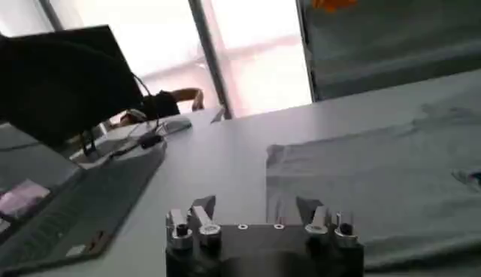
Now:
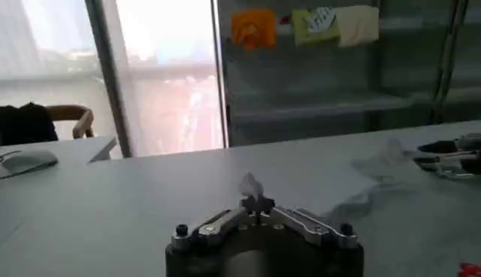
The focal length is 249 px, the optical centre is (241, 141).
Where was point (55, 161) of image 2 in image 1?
[190, 124]
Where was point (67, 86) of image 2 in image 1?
[181, 74]
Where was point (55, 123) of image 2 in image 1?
[178, 103]
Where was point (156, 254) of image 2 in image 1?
[259, 165]
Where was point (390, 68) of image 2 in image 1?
out of view
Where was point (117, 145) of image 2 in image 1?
[222, 118]
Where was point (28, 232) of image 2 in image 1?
[189, 159]
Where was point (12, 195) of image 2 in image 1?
[173, 143]
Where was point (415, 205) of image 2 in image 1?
[464, 129]
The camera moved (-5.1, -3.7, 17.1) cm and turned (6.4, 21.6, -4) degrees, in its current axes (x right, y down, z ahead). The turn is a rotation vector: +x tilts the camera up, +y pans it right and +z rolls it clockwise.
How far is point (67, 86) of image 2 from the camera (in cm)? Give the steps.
In image 1: (181, 74)
Lens distortion: small
Without the rotation = (181, 74) rotated by (-6.4, -21.6, 4) degrees = (74, 86)
Parallax in x = 74 − 67 = 7 px, too small to triangulate
Estimated depth ≈ 157.1 cm
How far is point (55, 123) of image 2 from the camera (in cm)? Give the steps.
In image 1: (178, 103)
Lens distortion: small
Without the rotation = (178, 103) rotated by (-6.4, -21.6, 4) degrees = (66, 118)
Parallax in x = 66 − 55 = 11 px
Pixels from centre = 66 − 241 = -175 px
Depth = (focal length × move right − pixels from centre × move ahead) / parallax = (249 × (-5.1) − (-175) × 17.1) / 11 = (-1269.9 − (-2992.5)) / 11 = 1722.6 / 11 = 156.6 cm
